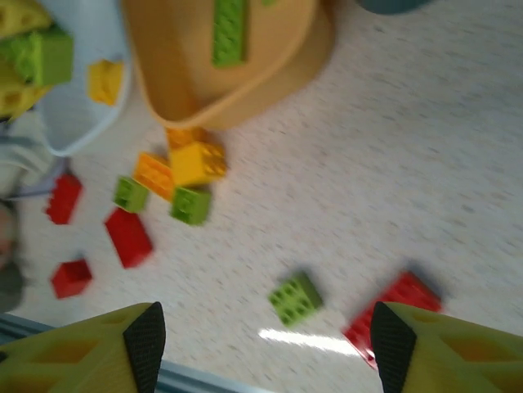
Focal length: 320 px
Switching this landscape shot to portrait by rotating it 90 degrees to the left, is the loose green brick near <296, 299> below or above the red brick near <405, 289>? Below.
Sweeping your eyes across from the left edge, would the red brick near <405, 289> be seen before or after the midpoint? After.
